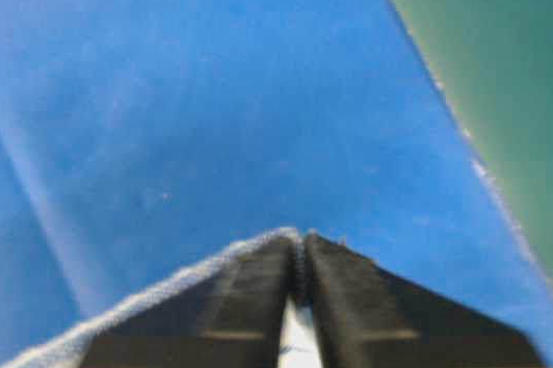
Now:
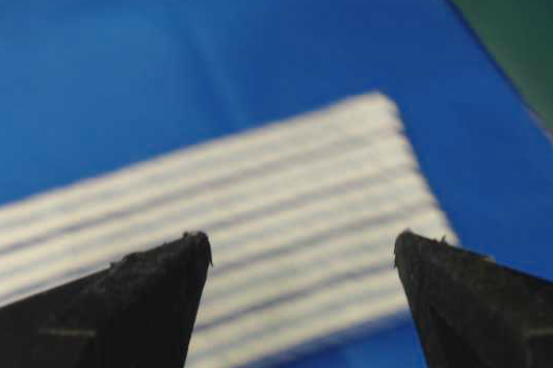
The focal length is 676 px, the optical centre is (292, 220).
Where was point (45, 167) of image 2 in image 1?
out of view
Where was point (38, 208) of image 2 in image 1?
out of view
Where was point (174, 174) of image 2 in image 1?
out of view
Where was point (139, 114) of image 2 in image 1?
out of view
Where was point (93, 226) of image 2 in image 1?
out of view
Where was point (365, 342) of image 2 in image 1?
out of view
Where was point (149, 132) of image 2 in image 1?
out of view
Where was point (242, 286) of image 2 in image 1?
out of view
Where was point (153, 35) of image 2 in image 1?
out of view
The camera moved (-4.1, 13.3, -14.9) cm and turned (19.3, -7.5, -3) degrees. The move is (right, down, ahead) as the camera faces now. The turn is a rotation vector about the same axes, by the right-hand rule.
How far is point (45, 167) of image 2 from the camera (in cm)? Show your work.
In image 1: out of view, so can't triangulate
Depth by eye: about 40.3 cm
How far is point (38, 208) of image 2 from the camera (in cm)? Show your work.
In image 1: out of view, so can't triangulate
Depth by eye: about 37.3 cm
